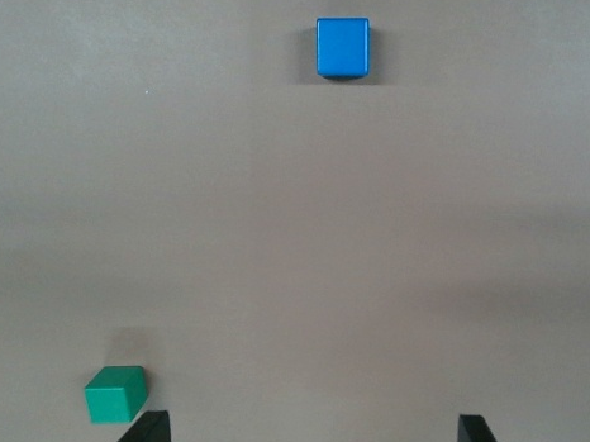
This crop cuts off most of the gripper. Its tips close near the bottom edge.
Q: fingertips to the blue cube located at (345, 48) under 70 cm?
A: yes
